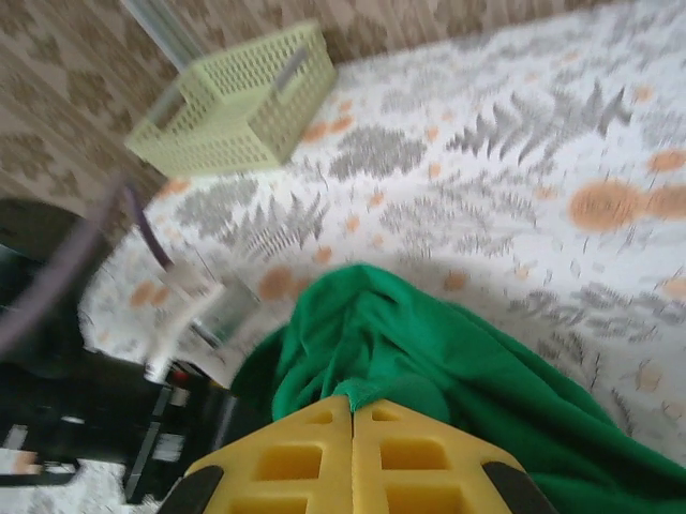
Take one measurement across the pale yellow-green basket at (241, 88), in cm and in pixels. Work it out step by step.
True size ≈ 33.0 cm
Edge pixels: (131, 150), (335, 78)
Size in the image = √((335 - 131)² + (150 - 78)²) = 216 px
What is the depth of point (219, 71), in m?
0.715
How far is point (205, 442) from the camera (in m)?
0.231
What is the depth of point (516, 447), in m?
0.200
